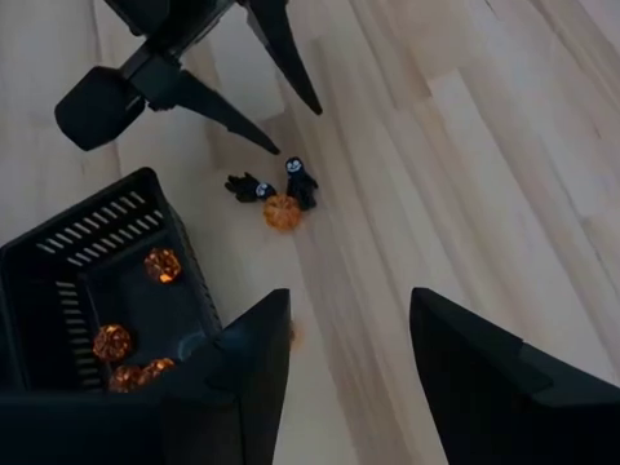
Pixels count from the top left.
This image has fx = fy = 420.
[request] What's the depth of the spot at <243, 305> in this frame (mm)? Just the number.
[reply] 269
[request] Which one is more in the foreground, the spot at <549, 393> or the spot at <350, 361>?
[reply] spot at <549, 393>
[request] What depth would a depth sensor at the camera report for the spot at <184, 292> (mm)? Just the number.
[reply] 278
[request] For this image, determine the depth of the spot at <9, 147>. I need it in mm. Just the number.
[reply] 348
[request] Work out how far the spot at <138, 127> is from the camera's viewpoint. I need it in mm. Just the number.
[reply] 328
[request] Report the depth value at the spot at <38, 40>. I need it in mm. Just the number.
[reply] 380
